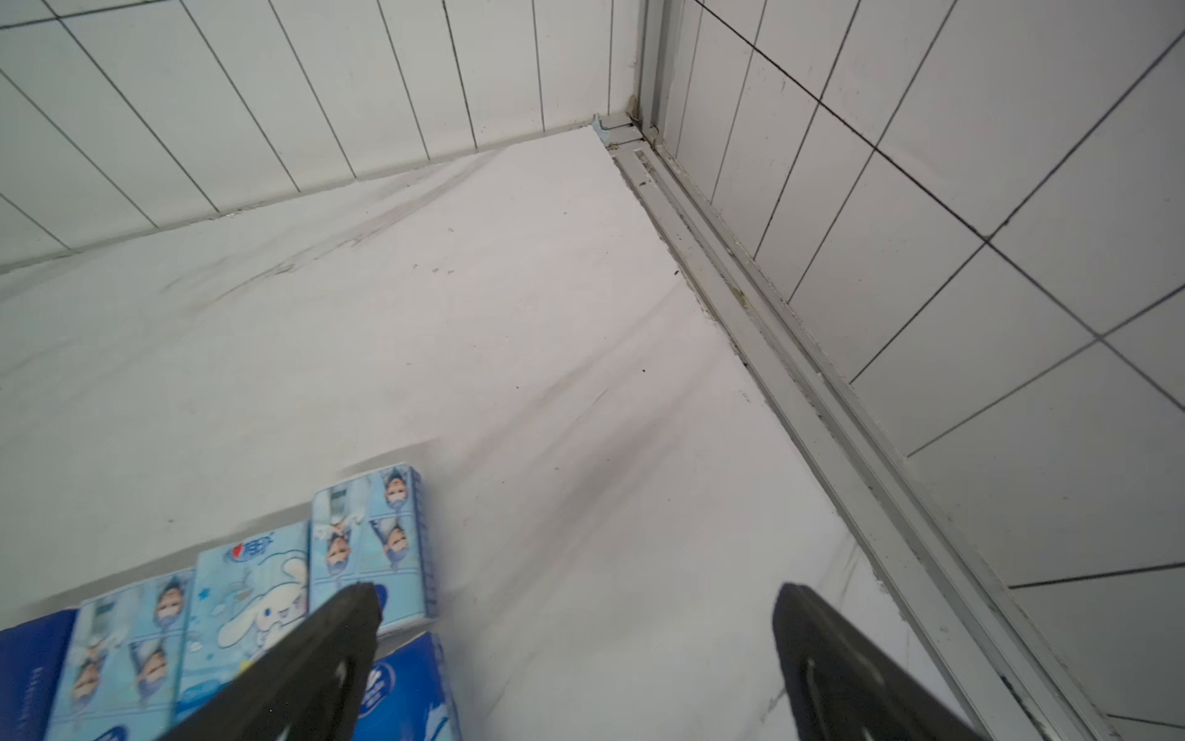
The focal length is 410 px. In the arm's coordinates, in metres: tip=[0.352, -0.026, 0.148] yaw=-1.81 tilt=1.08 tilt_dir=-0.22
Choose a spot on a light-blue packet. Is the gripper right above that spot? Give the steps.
Light-blue packet: at (368, 545)
Where the gripper would land: (585, 648)
Error right in the picture ≈ -0.106 m
Error up in the picture ≈ 0.037 m
Picture right, in the arm's axes = (cos(yaw), sin(yaw)) = (cos(-1.81), sin(-1.81)) = (-0.237, -0.972)
Picture up, in the arm's axes = (-sin(yaw), cos(yaw)) = (0.972, -0.237)
Move = error right × picture right + error up × picture up = -0.106 × (-0.237, -0.972) + 0.037 × (0.972, -0.237) = (0.061, 0.094) m
Goal = tip + move = (0.352, -0.026) + (0.061, 0.094) = (0.413, 0.068) m
Length of the move = √(0.061² + 0.094²) = 0.112 m
Lined up (within 0.02 m)? 0.112 ≥ 0.02, so no
